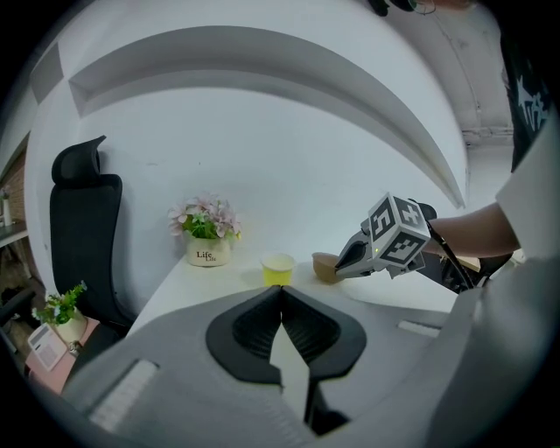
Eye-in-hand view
What distance separates the surface at column 357, row 214 from the camera? Roughly is fine. Spell it out.
=> fifty-six centimetres
In the actual world, the surface at column 331, row 108 is how far from the surface at column 263, row 243? Roughly is fine. Spell it out.
=> sixty-one centimetres
Estimate how far from the lens the surface at column 366, row 296 is. Roughly is fine. Spell it out.
=> twenty-six centimetres
